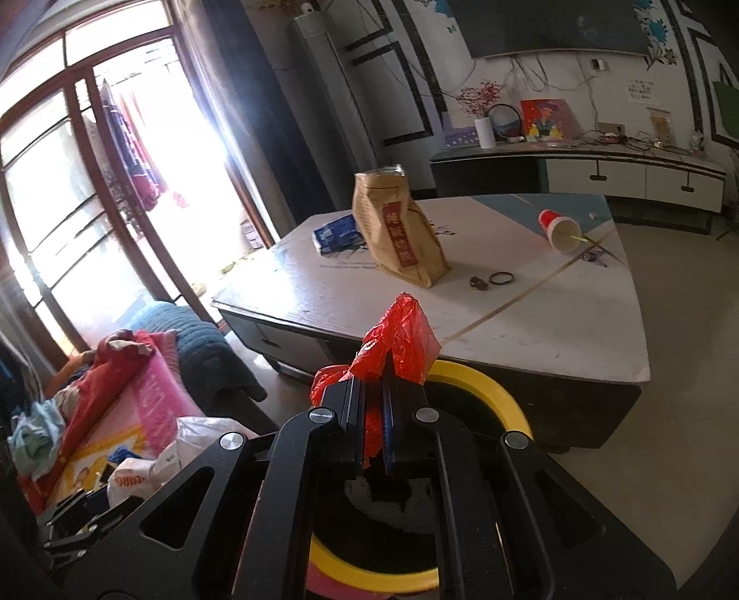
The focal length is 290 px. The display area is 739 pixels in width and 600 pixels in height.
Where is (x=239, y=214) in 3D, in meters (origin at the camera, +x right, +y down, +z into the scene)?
(-1.378, -0.842, 2.719)

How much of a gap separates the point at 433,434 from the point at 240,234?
10.415 ft

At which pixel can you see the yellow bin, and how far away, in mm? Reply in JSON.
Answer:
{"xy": [490, 393], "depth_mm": 272}

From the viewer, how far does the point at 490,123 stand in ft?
4.698

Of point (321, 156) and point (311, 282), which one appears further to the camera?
point (321, 156)

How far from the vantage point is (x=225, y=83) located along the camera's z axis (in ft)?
4.001

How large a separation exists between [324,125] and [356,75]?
19.26 inches

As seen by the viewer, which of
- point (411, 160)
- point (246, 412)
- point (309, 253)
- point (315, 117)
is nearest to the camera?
point (246, 412)

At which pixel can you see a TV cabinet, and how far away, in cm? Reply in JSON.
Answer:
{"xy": [601, 171], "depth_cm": 104.0}

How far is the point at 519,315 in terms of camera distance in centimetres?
44.5

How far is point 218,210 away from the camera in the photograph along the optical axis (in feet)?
7.852

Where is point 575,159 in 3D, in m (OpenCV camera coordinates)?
(1.094, -0.716, 1.097)

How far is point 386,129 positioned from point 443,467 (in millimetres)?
2384

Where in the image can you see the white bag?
(153,466)

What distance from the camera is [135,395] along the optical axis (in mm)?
402

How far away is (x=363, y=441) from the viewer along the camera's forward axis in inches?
2.91

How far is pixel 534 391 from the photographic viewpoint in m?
0.373

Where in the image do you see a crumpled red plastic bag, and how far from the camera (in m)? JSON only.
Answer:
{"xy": [400, 339], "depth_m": 0.120}

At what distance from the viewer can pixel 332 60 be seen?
1.494 metres

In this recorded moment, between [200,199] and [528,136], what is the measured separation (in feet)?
8.646

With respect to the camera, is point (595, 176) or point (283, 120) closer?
point (595, 176)
